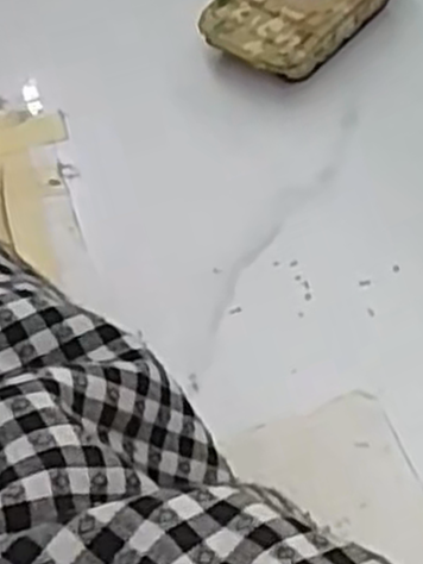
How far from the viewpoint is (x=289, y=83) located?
376mm

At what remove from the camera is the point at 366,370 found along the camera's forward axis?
30.5 cm

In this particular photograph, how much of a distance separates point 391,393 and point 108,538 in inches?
5.95

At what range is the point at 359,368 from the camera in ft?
1.002

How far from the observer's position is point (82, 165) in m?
0.362

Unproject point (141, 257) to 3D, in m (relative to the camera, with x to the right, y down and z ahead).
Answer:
(-0.024, -0.009, 0.334)

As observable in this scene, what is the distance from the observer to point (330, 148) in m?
0.358

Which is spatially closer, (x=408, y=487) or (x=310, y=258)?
(x=408, y=487)

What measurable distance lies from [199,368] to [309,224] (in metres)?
0.070

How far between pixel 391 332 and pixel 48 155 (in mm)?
147

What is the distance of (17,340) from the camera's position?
0.234 m

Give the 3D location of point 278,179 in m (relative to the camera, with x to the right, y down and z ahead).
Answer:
(0.025, -0.038, 0.350)

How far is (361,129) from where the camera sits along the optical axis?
36.4 cm

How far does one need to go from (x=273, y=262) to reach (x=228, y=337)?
34 millimetres

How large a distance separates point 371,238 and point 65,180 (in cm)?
11.6

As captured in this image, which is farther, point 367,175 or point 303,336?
point 367,175

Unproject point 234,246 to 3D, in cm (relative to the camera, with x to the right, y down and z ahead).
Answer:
(0.8, -1.2, 33.4)

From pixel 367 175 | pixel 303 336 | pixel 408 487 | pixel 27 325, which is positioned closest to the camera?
pixel 27 325

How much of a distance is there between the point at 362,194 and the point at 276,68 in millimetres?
64

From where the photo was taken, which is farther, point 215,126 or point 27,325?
point 215,126

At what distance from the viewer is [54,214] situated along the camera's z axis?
348 millimetres

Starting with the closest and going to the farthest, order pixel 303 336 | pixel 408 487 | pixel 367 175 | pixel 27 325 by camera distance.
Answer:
pixel 27 325
pixel 408 487
pixel 303 336
pixel 367 175

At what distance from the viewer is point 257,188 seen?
1.143 ft
